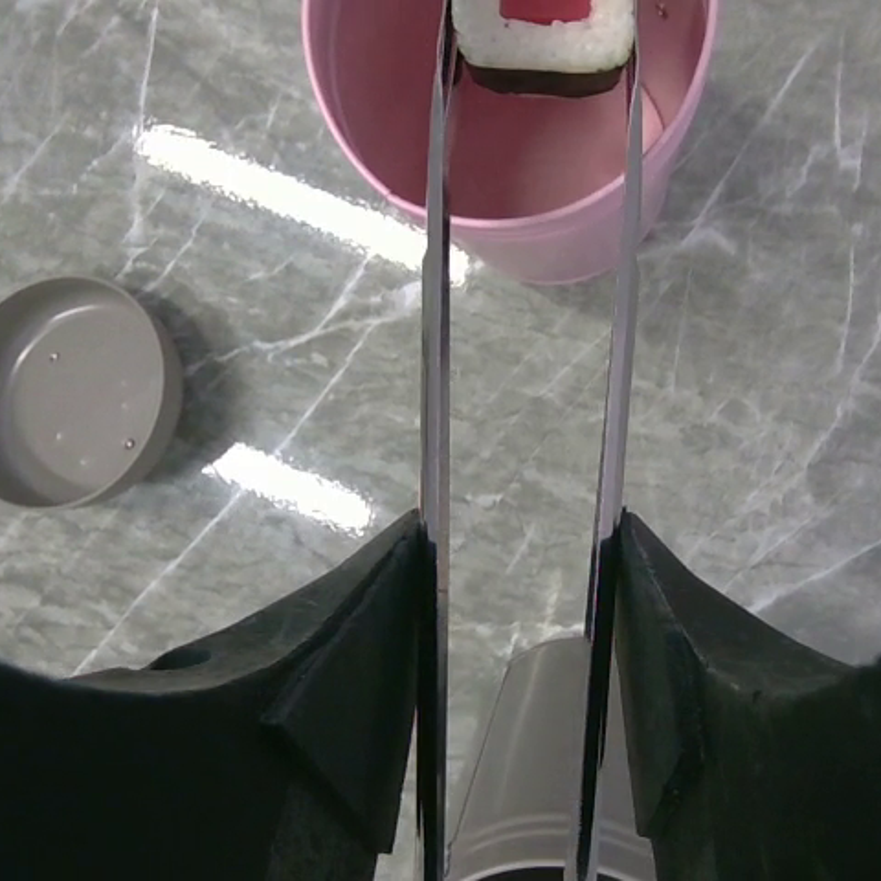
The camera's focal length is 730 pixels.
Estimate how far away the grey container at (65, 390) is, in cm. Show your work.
Real size ≈ 11.2 cm
Edges: (65, 278), (65, 505)
Size in the image = 505 - 278 = 227 px
Distance = focal length × real size / size in the image = 730 × 11.2 / 227 = 36.0 cm
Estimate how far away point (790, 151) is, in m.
0.32
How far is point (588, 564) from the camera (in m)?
0.35
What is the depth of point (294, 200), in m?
0.34
